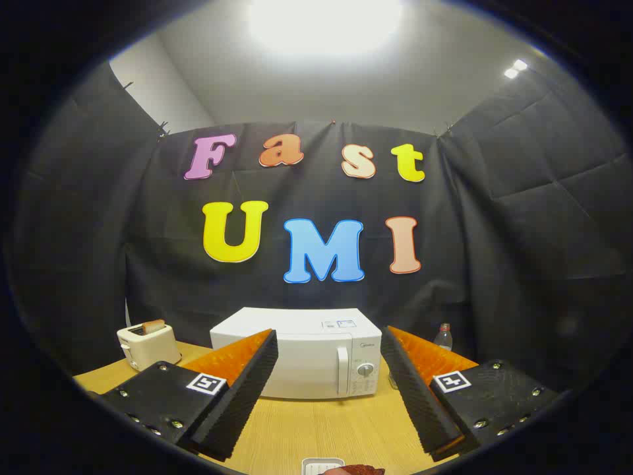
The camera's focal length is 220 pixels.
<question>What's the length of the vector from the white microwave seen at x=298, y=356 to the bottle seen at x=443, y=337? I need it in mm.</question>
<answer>~385 mm</answer>
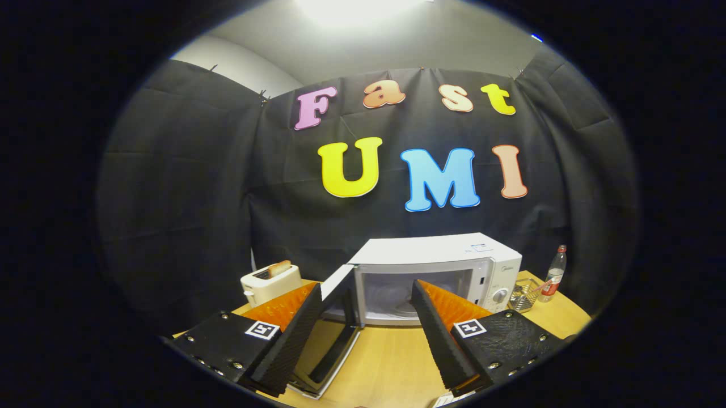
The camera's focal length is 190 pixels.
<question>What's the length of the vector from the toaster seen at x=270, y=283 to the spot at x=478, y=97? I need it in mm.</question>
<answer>~1317 mm</answer>
